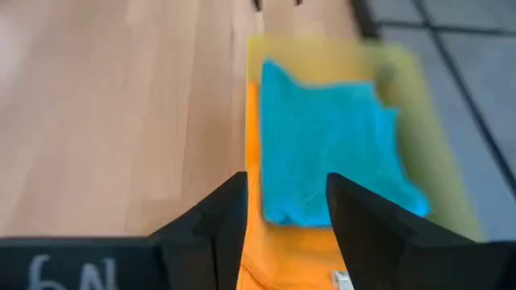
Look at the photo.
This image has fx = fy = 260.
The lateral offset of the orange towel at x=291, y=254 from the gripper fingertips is 0.01 metres right.
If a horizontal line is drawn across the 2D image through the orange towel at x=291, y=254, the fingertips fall above it.
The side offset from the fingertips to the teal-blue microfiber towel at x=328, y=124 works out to 0.05 metres right.
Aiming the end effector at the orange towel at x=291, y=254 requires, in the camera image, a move down.
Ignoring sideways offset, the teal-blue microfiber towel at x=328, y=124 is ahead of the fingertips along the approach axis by 0.14 metres.
